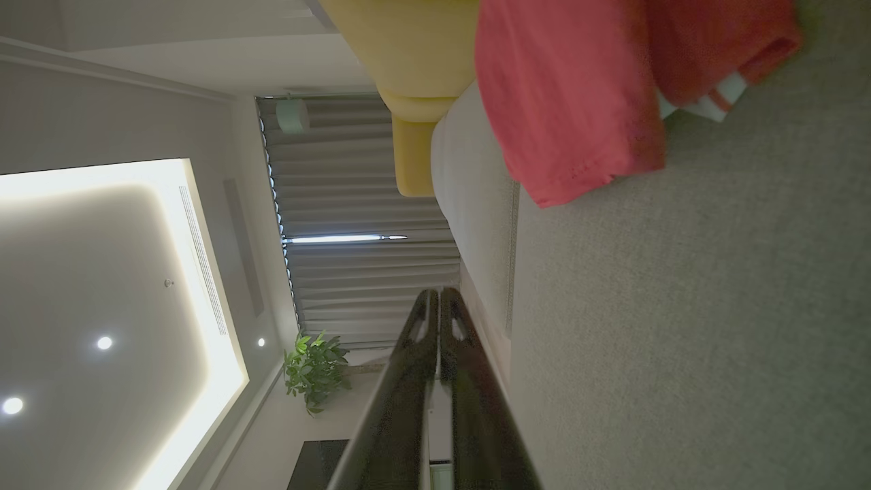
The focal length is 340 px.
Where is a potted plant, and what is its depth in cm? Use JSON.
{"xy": [316, 361], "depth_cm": 339.6}
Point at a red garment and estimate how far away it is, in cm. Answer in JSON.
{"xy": [569, 65], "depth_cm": 13.9}
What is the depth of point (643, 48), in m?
0.102
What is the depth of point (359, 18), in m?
0.529
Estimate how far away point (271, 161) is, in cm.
346.2
